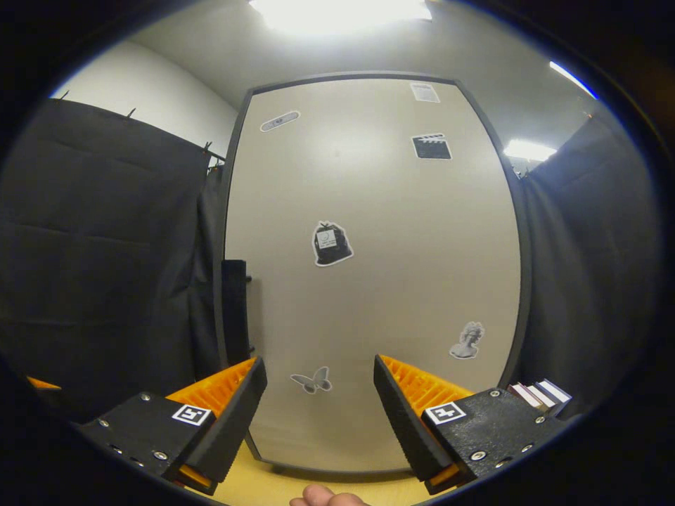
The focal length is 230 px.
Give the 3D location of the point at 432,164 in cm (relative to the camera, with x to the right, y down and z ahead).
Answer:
(11.3, -11.6, 22.8)

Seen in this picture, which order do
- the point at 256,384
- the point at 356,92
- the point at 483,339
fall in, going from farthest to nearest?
the point at 356,92 > the point at 483,339 > the point at 256,384

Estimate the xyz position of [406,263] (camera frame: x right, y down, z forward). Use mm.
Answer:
(72, 13, 227)

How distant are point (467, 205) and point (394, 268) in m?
0.117

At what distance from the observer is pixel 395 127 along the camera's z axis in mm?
240

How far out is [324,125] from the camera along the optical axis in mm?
256

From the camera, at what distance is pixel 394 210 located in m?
0.233

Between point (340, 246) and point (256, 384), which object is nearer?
point (256, 384)

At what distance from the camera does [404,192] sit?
0.763 feet

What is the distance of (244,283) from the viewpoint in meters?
0.223

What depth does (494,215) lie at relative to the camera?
8.26 inches

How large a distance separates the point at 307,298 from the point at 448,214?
187 mm

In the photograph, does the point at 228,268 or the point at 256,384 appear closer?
the point at 256,384

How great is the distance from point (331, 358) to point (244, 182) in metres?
0.272

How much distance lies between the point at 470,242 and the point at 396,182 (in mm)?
110

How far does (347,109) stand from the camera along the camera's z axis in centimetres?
25.3

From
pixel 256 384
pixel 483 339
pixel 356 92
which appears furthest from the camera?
pixel 356 92

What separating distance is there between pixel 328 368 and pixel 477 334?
0.584 feet

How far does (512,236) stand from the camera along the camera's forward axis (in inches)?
7.99

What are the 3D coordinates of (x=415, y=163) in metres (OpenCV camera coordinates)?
(0.092, -0.118, 0.232)

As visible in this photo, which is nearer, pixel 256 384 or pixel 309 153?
pixel 256 384

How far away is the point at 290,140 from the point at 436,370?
1.213 ft

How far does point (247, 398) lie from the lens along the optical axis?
96mm
